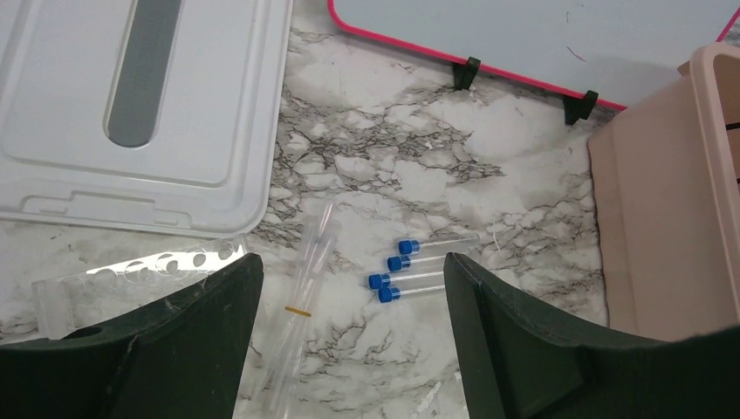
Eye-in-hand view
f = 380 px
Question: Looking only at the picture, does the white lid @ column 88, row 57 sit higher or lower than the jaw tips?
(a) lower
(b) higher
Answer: (b) higher

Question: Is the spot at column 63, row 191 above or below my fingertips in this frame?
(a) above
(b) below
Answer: (a) above

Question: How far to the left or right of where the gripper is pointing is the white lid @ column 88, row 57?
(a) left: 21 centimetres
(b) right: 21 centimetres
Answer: (a) left: 21 centimetres

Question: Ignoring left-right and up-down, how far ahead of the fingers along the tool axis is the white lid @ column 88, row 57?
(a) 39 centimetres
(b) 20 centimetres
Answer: (b) 20 centimetres

